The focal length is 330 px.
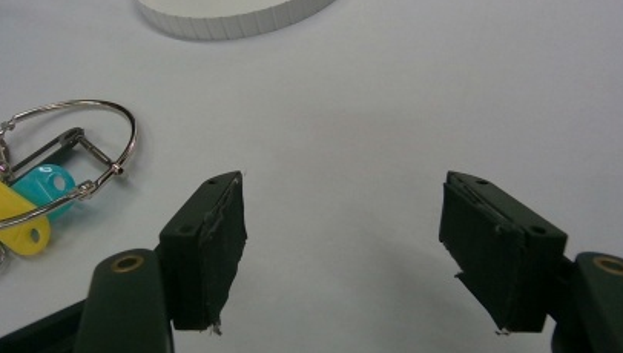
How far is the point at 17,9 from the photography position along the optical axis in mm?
258

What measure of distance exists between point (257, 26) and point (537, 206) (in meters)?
0.18

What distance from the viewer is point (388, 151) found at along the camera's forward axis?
154mm

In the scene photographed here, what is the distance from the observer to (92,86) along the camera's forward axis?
20.1cm

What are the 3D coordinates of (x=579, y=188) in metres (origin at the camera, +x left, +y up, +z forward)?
(-0.110, -0.005, 0.135)

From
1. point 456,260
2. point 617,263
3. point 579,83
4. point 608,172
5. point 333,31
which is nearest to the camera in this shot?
point 617,263

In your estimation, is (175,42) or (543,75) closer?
(543,75)

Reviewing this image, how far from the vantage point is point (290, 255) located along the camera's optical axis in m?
0.13

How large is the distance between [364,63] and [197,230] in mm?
149

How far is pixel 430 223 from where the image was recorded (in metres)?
0.13

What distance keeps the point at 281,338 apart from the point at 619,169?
152 mm

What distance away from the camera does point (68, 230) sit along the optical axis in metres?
0.15

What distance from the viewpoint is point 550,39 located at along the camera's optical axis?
0.18m

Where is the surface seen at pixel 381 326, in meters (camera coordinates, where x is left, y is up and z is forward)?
(-0.025, -0.053, 0.117)

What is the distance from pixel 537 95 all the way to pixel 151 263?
7.06 inches

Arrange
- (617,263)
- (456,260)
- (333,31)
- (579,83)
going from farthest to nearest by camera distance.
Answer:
(333,31), (579,83), (456,260), (617,263)

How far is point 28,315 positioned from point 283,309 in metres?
0.10

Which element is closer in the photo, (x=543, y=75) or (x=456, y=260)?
(x=456, y=260)

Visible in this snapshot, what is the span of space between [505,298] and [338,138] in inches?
4.13

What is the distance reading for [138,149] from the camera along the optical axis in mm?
172

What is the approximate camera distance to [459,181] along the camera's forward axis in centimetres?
8.9

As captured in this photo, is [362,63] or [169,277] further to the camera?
[362,63]

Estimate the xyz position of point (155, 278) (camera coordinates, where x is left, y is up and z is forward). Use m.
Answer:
(0.028, -0.018, 0.060)
